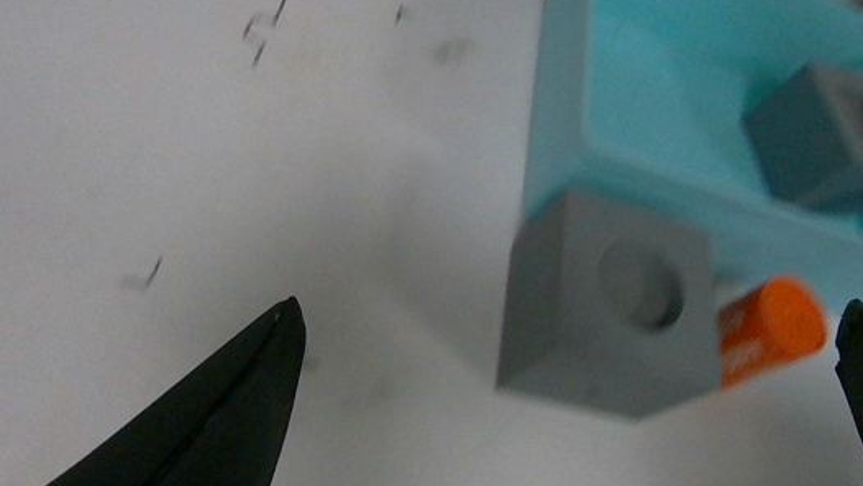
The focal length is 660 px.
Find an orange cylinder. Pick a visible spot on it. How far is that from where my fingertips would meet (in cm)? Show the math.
Where the fingertips would meet: at (556, 307), depth ≈ 10.2 cm
Orange cylinder: at (773, 327), depth ≈ 34.6 cm
Ahead = object depth - fingertip depth = 34.6 - 10.2 = 24.4 cm
Right of the fingertips ≈ 13.7 cm
Down from the fingertips ≈ 6.3 cm
Total distance = √(ahead² + right² + down²) = √(24.4² + 13.7² + 6.3²) = 28.7 cm
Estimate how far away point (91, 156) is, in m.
0.347
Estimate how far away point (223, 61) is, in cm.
40.6
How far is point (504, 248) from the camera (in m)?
0.409
